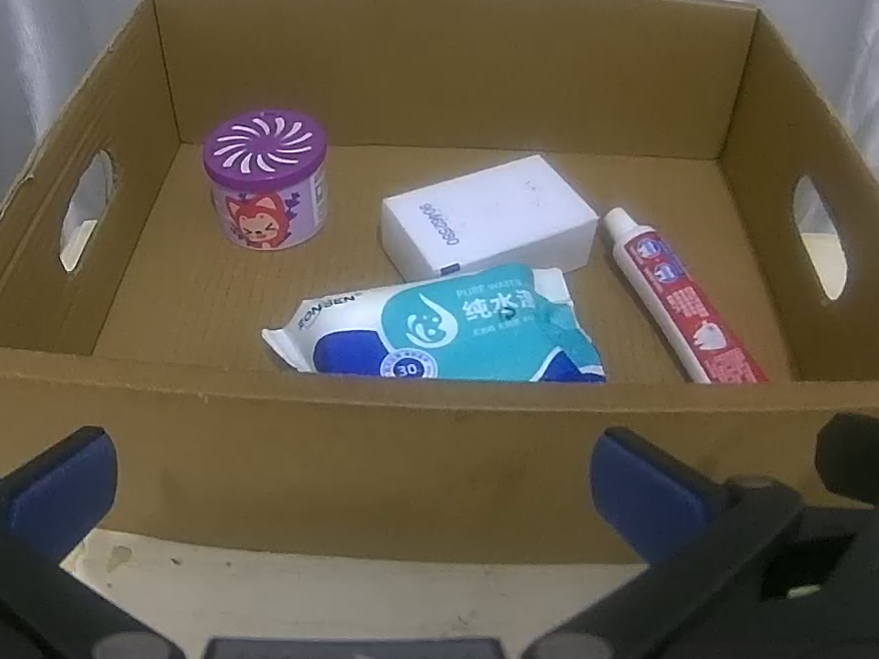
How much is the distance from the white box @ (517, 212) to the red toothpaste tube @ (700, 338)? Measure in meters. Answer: 0.113 m
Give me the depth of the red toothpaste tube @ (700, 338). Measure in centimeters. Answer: 33.4 cm
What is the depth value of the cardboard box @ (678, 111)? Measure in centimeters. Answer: 42.0 cm
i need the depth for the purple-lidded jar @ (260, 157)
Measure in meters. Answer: 0.373 m
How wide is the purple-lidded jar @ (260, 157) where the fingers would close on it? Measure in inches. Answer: 2.3 in
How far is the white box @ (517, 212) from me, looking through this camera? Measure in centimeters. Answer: 37.0 cm
